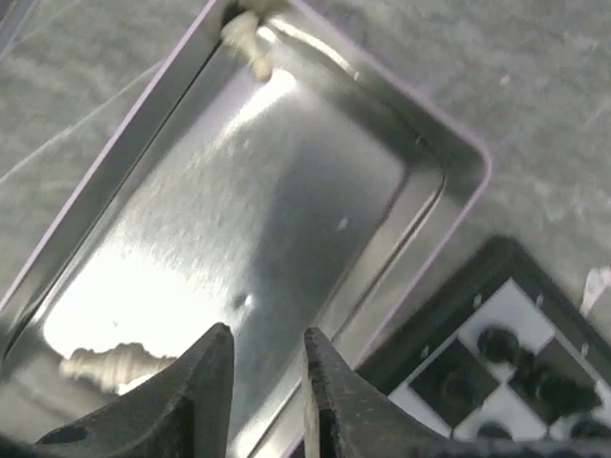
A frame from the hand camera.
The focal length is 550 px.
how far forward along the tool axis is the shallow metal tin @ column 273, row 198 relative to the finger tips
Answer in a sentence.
The shallow metal tin @ column 273, row 198 lies ahead of the gripper tips, along the gripper axis, by 94 mm.
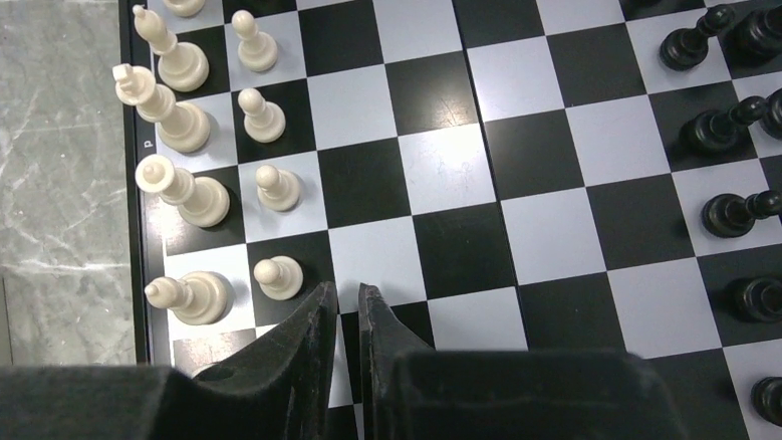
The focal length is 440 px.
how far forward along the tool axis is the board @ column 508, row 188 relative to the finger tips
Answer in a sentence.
The board @ column 508, row 188 lies ahead of the gripper tips, along the gripper axis, by 36 mm.
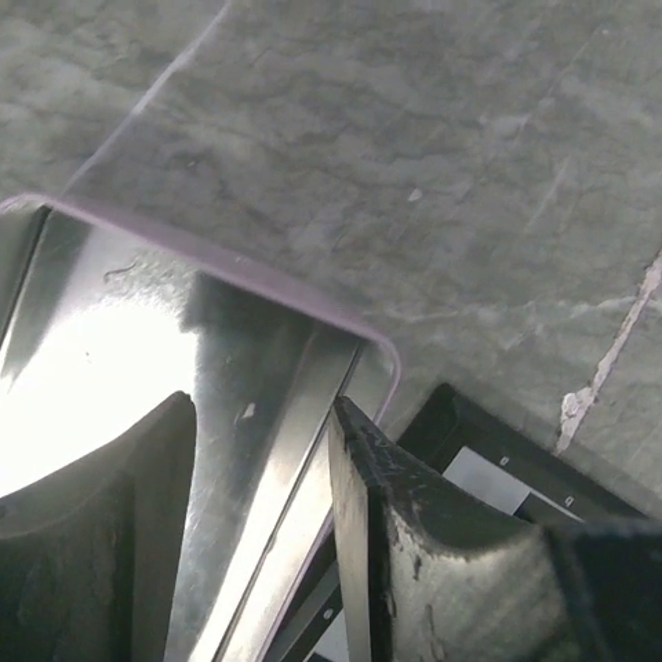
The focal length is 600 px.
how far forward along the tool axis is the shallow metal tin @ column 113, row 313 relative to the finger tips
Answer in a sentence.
The shallow metal tin @ column 113, row 313 lies ahead of the gripper tips, along the gripper axis, by 52 mm.
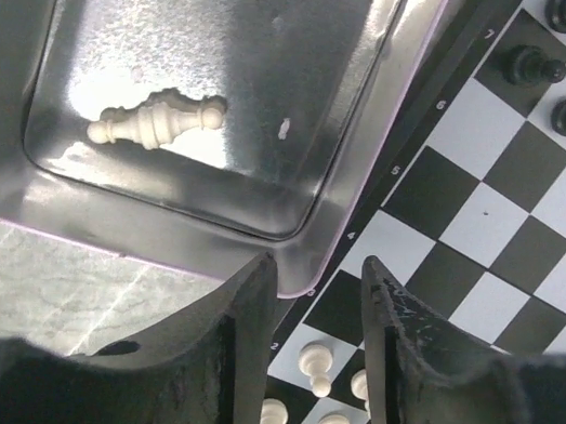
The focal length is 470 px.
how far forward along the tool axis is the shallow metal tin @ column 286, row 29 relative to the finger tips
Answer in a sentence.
The shallow metal tin @ column 286, row 29 lies ahead of the gripper tips, along the gripper axis, by 85 mm.
